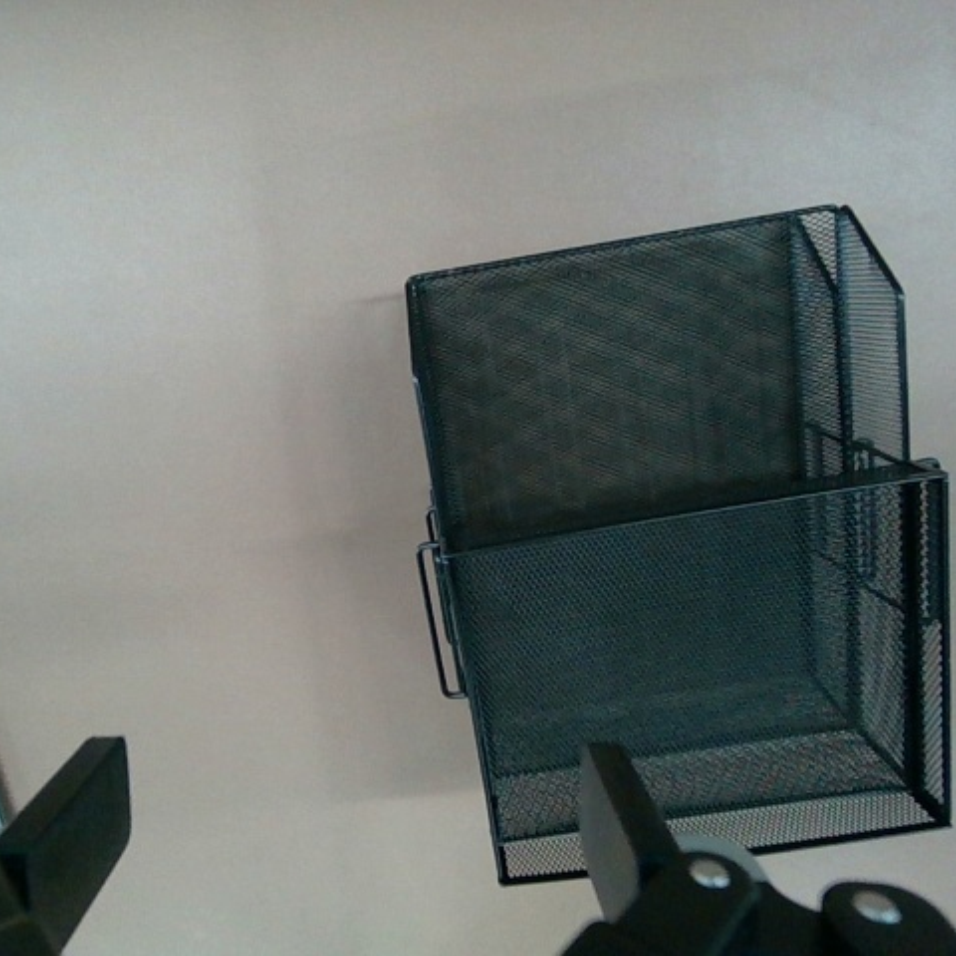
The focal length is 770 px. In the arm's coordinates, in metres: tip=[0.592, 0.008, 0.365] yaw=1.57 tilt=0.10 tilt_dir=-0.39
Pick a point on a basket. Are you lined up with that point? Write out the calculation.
Basket: at (684, 556)
Spot straight below the gripper: (411, 458)
Error right in the image ≈ 0.188 m
Error up in the image ≈ -0.070 m
Image right, in the arm's axes = (cos(yaw), sin(yaw)) = (cos(1.57), sin(1.57)) = (0.001, 1.000)
Image up, in the arm's axes = (-sin(yaw), cos(yaw)) = (-1.000, 0.001)
Move = error right · image right + error up · image up = 0.188 · (0.001, 1.000) + (-0.070) · (-1.000, 0.001) = (0.070, 0.188) m
Goal = tip + move = (0.592, 0.008) + (0.070, 0.188) = (0.662, 0.196) m
Length of the move = √(0.070² + 0.188²) = 0.201 m
Lined up (within 0.02 m)? 0.201 ≥ 0.02, so no
